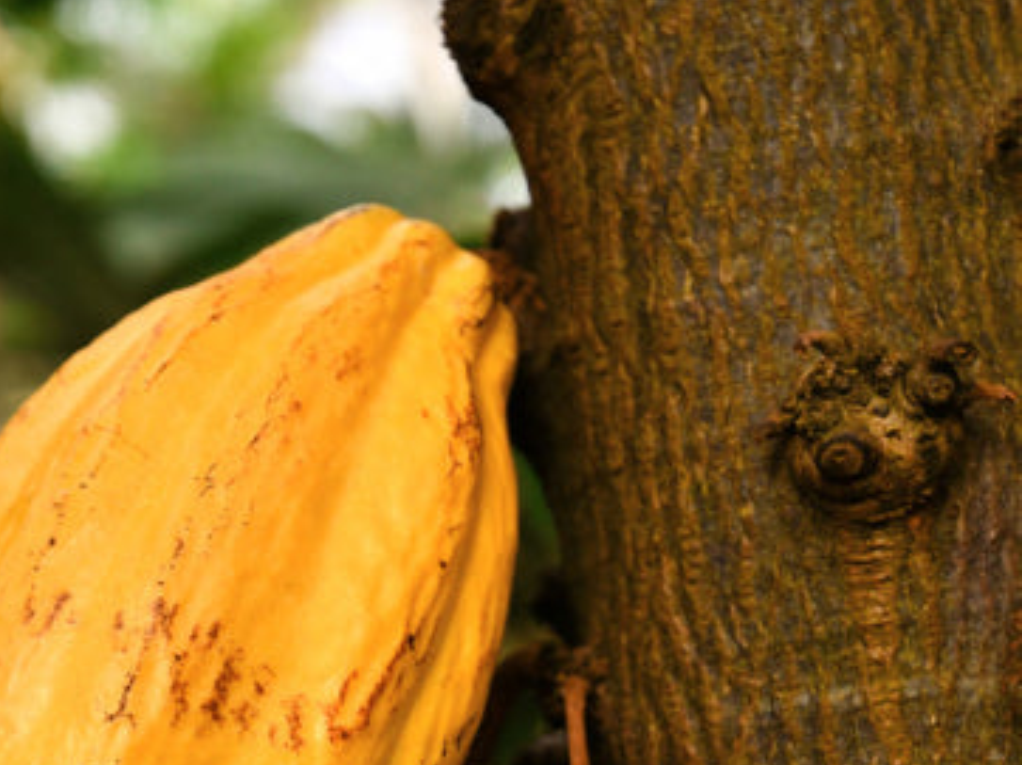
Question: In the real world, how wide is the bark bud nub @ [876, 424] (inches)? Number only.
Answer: 1.3

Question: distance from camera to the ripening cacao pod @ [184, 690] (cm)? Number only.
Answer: 57.8

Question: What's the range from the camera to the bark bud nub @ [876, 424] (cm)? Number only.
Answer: 61.1

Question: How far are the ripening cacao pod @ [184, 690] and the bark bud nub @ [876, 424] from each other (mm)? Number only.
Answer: 130

